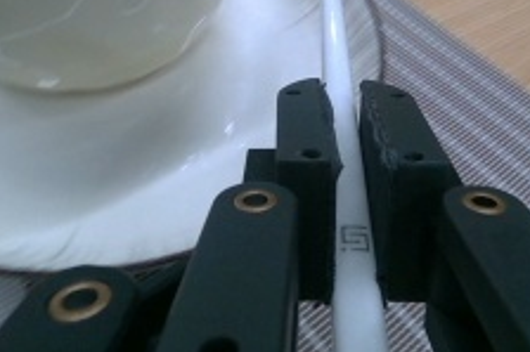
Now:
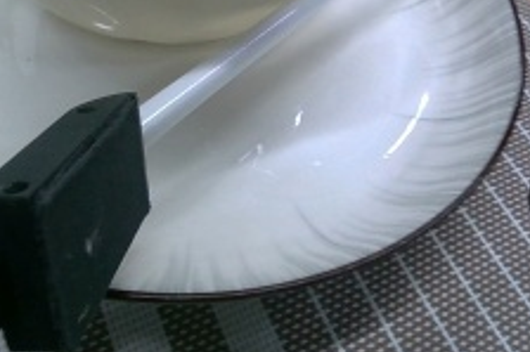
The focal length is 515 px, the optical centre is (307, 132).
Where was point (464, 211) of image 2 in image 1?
hidden
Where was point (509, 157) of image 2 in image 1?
hidden
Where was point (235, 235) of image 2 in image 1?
[182, 224]
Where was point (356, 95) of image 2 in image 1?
[264, 100]
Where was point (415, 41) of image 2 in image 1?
[306, 48]
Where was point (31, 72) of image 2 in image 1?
out of view
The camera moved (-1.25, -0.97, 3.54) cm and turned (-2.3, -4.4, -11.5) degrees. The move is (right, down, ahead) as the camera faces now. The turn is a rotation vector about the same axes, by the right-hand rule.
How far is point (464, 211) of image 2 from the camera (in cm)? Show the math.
In image 1: hidden, so can't triangulate
Depth by eye ≈ 14.6 cm
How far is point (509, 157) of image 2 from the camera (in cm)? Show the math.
In image 1: hidden, so can't triangulate
Depth by eye ≈ 16.0 cm
